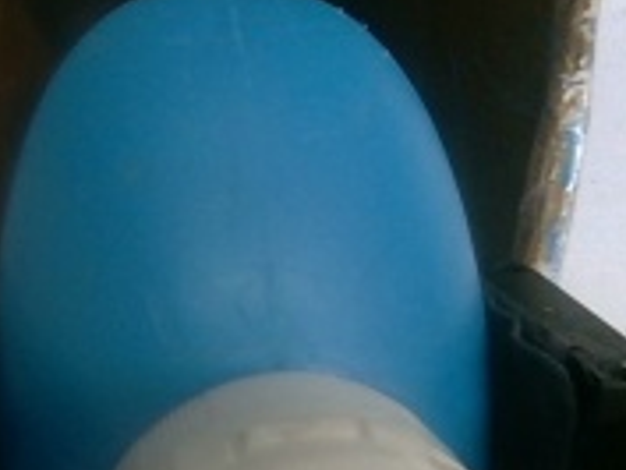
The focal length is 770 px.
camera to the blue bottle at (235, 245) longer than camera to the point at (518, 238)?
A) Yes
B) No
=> B)
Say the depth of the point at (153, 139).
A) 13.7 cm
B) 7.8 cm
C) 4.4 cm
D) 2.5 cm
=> B)
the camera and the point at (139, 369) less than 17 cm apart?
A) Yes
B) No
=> A)
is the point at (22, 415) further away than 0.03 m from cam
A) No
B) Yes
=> B)
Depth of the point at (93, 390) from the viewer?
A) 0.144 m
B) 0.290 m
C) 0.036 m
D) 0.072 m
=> D)
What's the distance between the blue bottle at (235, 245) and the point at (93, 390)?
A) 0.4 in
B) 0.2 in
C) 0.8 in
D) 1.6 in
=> C)
